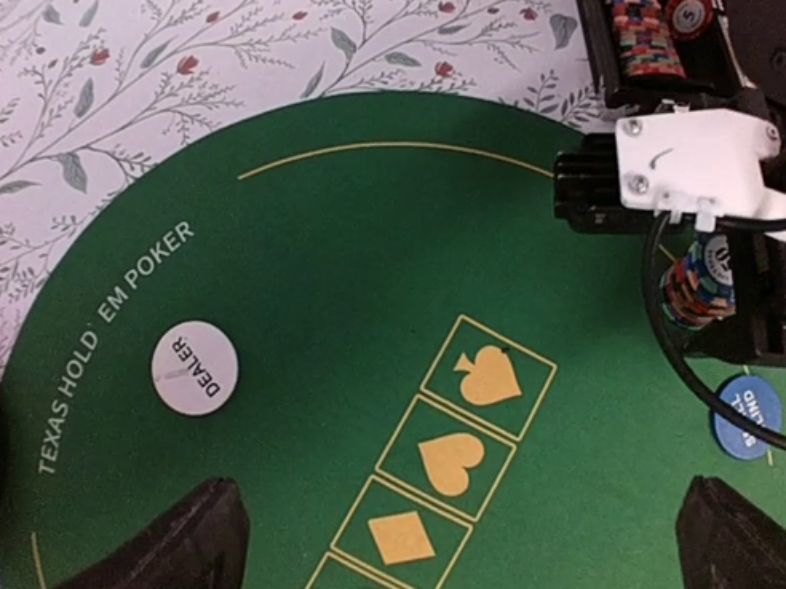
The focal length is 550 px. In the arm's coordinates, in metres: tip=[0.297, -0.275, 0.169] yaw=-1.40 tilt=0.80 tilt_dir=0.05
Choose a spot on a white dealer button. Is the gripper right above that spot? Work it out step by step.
White dealer button: at (198, 367)
Going straight down, the gripper lands at: (422, 465)
Offset right in the picture ~ -0.112 m
Offset up in the picture ~ 0.041 m
Picture right, in the arm's axes = (cos(yaw), sin(yaw)) = (cos(-1.40), sin(-1.40)) = (0.170, -0.985)
Picture up, in the arm's axes = (-sin(yaw), cos(yaw)) = (0.985, 0.170)
Move = offset right * picture right + offset up * picture up = -0.112 * (0.170, -0.985) + 0.041 * (0.985, 0.170) = (0.021, 0.117) m
Goal = tip + move = (0.297, -0.275) + (0.021, 0.117) = (0.318, -0.158) m
Distance to move = sqrt(0.021**2 + 0.117**2) = 0.119 m
Lined up (within 0.02 m)? 0.119 >= 0.02, so no
